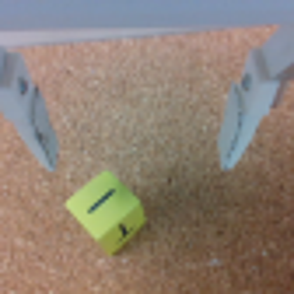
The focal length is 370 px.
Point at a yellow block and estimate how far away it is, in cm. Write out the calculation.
Position in the image: (106, 211)
Edge pixels: (87, 230), (127, 191)
Size in pixels = sqrt((127 - 87)**2 + (230 - 191)**2) = 56 px
Physical size ~ 3.2 cm
Distance = focal length * physical size / size in pixels = 370 * 3.2 / 56 = 21.1 cm
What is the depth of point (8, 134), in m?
0.30
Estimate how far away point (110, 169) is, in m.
0.27
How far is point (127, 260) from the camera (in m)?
0.24
